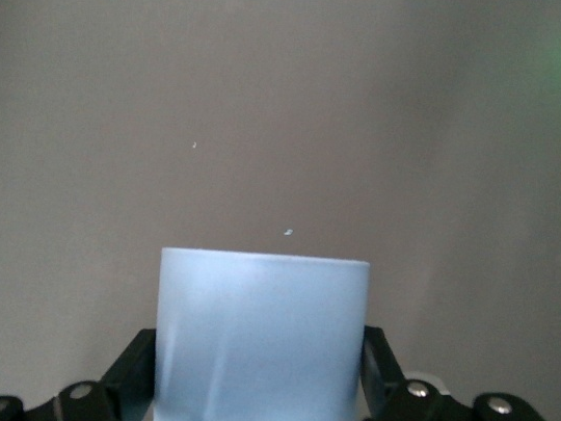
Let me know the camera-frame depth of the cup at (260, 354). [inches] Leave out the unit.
4.8
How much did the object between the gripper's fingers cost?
The photo can't tell us what it cost.
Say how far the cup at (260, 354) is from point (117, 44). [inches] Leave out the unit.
18.2
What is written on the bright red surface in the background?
The background surface is a plain greyish brown rather than bright red, and no writing can be seen on it.
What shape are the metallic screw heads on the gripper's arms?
The screw heads are round.
